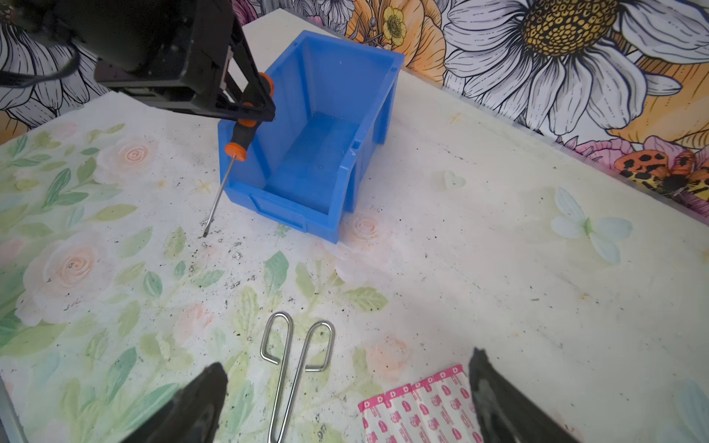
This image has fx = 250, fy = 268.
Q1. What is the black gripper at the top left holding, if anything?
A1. An orange and black screwdriver

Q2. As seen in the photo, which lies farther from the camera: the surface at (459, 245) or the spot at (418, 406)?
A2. The surface at (459, 245) is further.

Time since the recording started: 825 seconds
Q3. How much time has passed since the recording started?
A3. 825 seconds have passed since the recording started.

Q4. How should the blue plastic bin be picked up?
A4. Grip it firmly by one of its side walls and keep it level as you lift.

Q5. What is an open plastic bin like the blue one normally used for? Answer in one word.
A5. Storage

